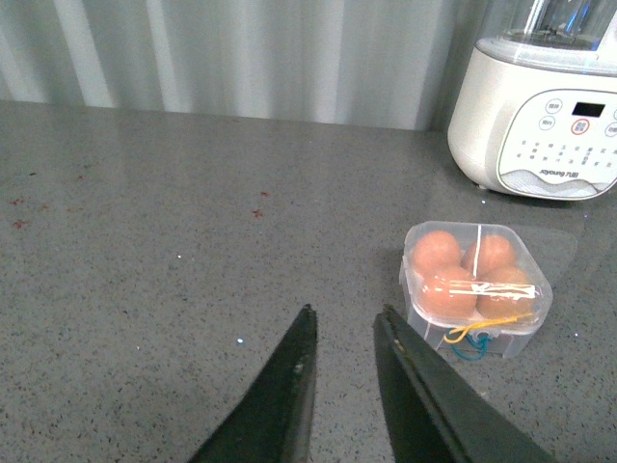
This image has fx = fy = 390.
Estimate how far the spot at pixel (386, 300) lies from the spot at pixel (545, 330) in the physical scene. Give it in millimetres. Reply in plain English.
My estimate is 137 mm.
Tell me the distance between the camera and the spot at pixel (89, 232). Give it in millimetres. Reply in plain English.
Estimated at 398 mm.
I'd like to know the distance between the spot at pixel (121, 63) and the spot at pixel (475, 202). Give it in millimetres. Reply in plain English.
~638 mm
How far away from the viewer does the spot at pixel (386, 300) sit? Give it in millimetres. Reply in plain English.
It's roughly 344 mm from the lens.
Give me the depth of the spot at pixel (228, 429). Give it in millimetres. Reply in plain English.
The camera is 60 mm from the spot at pixel (228, 429).
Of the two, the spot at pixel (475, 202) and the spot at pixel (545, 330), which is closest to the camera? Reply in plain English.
Closer: the spot at pixel (545, 330)
